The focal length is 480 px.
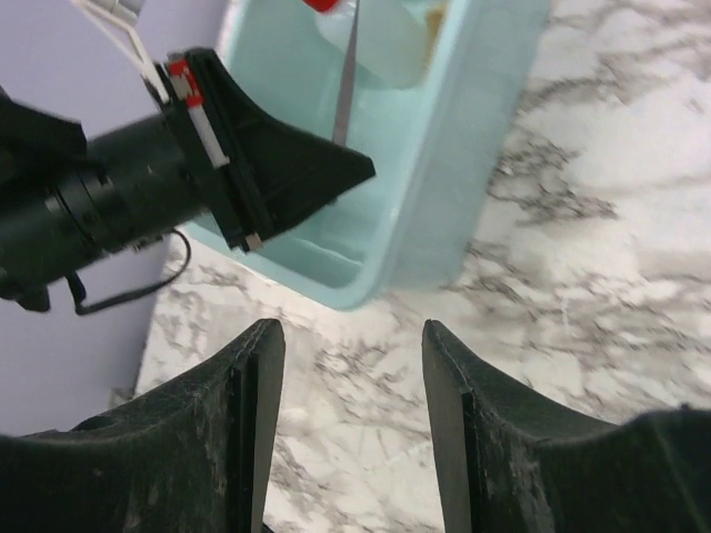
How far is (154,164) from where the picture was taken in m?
0.229

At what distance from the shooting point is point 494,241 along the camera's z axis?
381 mm

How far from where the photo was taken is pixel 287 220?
11.01 inches

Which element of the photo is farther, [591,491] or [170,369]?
[170,369]

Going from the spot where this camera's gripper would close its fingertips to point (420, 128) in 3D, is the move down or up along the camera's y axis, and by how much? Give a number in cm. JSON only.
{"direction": "up", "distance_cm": 9.5}

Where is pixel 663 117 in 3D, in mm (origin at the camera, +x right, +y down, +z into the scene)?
(207, -100, 316)

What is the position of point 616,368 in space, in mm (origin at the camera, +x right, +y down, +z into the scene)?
(175, 68, 317)

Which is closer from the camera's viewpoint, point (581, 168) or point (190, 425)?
point (190, 425)

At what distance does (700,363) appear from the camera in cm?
28.8

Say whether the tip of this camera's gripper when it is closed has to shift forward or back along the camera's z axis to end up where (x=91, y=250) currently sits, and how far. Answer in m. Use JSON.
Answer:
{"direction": "forward", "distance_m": 0.085}

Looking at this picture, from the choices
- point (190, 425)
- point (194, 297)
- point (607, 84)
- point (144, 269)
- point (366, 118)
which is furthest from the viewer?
point (144, 269)

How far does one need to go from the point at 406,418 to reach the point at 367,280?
0.189 m

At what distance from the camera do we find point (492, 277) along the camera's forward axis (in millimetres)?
379

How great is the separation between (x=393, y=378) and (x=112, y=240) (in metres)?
0.267

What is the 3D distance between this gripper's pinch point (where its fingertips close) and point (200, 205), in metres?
0.133

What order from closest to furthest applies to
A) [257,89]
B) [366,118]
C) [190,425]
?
[190,425], [257,89], [366,118]

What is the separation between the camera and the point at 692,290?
295 millimetres

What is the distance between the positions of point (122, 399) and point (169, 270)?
224 mm

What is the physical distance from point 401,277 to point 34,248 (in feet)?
0.651

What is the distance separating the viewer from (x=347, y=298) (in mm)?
282

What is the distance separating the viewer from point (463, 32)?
0.259m

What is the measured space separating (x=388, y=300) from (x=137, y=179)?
0.259 meters

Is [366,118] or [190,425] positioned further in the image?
[366,118]

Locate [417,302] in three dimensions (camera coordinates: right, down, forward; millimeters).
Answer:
(54, 31, 419)

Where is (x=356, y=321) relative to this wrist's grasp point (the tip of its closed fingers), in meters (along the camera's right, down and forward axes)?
(0.002, 0.033, 0.310)

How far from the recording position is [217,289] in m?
0.600

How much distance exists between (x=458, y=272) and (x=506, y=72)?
0.506ft
